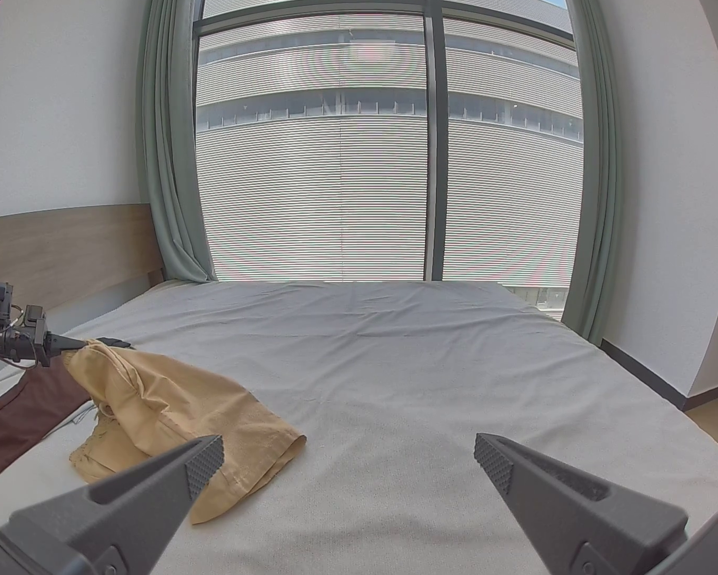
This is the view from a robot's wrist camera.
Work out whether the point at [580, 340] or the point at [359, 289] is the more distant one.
The point at [359, 289].
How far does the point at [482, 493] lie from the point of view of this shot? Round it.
30 cm.
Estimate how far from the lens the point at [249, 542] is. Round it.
24 cm.
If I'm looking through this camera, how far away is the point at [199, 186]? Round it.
132 cm.
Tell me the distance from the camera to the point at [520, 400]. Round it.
50 cm.
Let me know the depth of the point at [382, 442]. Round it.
41 cm.
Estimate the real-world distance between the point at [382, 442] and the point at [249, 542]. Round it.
25 cm.
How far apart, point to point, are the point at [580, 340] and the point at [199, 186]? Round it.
187 cm.
